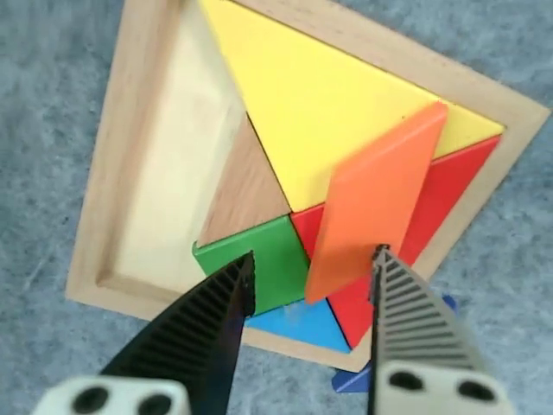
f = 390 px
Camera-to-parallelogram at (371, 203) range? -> 11.9 cm
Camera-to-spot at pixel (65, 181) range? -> 12.8 cm
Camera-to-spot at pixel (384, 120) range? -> 11.3 cm
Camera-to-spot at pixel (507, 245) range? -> 14.5 cm
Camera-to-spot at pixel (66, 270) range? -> 14.5 cm
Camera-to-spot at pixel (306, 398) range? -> 18.4 cm
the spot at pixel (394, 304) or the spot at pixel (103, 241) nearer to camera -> the spot at pixel (394, 304)
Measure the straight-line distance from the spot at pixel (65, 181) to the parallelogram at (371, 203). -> 9.9 cm
